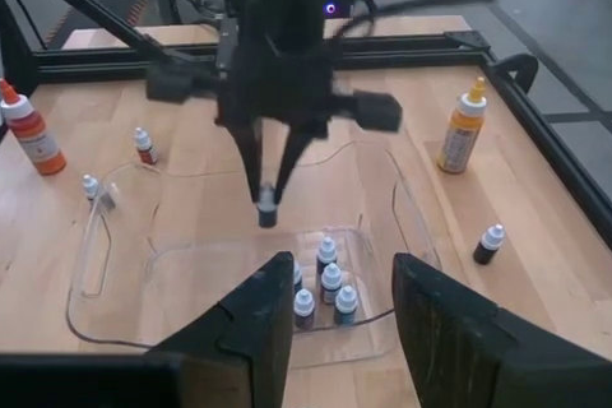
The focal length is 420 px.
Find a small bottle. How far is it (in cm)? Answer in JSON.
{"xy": [468, 116], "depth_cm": 45.3}
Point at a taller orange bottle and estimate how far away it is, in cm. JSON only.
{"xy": [26, 123], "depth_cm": 45.4}
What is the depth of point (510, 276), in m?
0.409
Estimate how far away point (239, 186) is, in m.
0.495
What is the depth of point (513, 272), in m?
0.412
